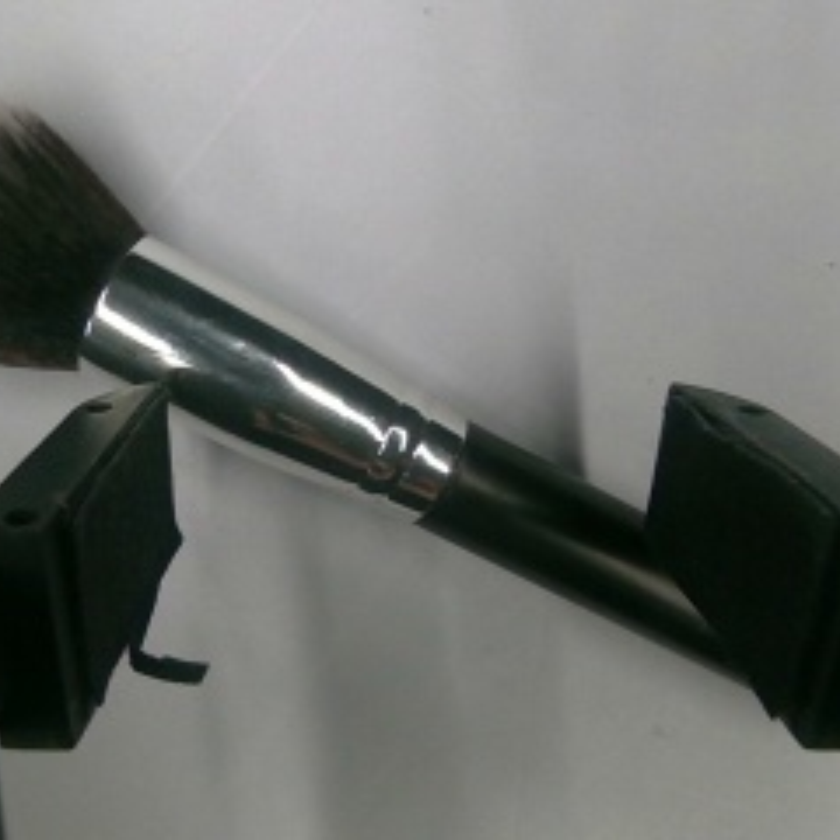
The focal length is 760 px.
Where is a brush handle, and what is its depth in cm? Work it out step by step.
Position in the image: (516, 512)
Endpoints: (574, 599), (621, 505)
Span in pixels = sqrt((621 - 574)**2 + (599 - 505)**2) = 105 px
Real span ~ 1.3 cm
Distance = focal length * real span / span in pixels = 760 * 1.3 / 105 = 9.4 cm
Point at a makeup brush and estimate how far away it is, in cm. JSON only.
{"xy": [15, 271], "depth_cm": 9.6}
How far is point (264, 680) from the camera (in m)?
0.126
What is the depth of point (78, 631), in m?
0.070
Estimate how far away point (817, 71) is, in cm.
11.0
